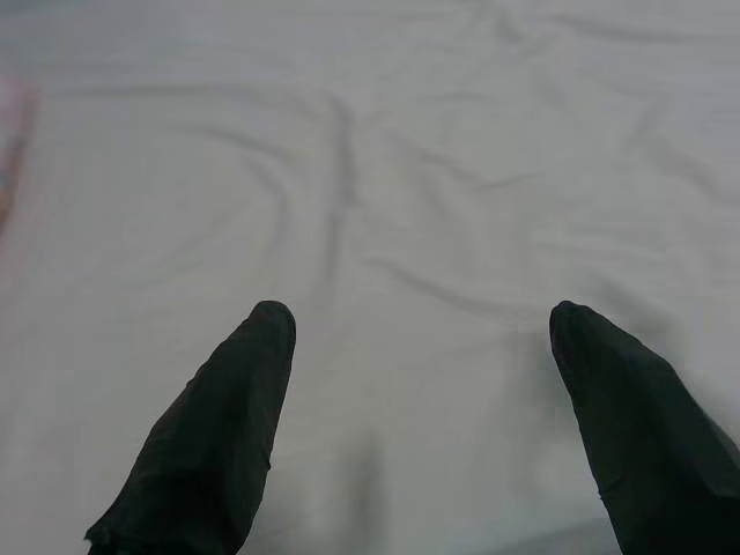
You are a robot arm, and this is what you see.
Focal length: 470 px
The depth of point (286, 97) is 55 centimeters.
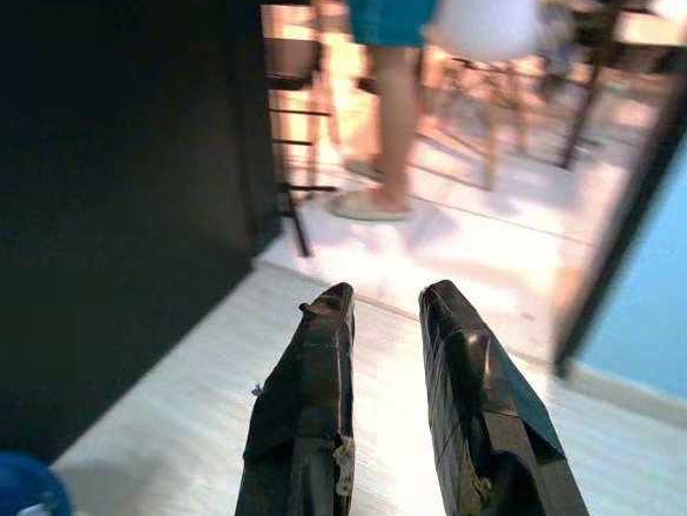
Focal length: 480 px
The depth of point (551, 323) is 113 centimeters.
